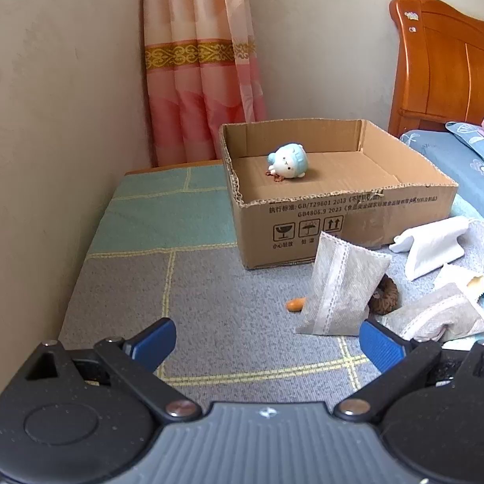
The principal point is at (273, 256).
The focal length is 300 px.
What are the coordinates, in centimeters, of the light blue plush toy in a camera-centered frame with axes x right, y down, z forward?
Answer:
2.5, -11.4, 36.8
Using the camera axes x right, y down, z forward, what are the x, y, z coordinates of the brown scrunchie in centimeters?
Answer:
10.0, 4.2, 23.9
